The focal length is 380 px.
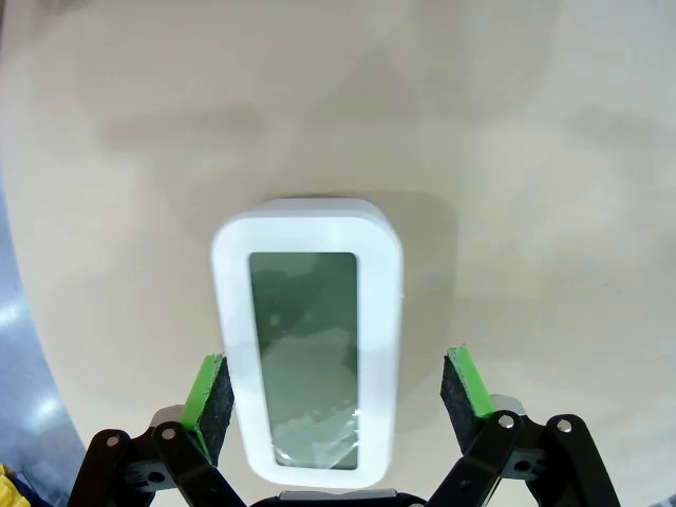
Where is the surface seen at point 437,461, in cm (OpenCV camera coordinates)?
(6.5, 13.1, 21.9)

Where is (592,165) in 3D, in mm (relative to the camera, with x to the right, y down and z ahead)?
(125, -46, 156)

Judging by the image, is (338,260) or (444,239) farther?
(444,239)

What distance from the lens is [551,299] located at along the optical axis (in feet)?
0.586

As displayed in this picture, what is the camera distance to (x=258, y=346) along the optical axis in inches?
5.82

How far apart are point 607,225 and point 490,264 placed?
0.070 meters

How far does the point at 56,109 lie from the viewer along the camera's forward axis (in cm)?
16.6

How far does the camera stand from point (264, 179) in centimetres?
17.2

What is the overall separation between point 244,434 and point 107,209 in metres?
0.138

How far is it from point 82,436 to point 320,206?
0.288m

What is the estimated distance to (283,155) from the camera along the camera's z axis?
0.551 feet

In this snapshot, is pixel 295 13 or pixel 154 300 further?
pixel 154 300

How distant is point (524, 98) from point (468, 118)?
0.098 ft

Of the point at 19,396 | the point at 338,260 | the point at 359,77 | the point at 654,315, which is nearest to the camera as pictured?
the point at 338,260

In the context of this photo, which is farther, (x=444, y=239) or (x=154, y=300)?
(x=154, y=300)

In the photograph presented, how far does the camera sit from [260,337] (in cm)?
14.7

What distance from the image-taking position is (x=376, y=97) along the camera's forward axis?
0.157m

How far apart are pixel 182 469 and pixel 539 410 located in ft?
0.684

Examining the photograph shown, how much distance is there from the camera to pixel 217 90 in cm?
16.0

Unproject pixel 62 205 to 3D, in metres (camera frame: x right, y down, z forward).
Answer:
(-0.162, -0.032, 0.184)

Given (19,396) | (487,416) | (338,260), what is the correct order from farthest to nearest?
(19,396)
(338,260)
(487,416)

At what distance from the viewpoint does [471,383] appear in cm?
11.5

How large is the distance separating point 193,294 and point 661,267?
0.268 m
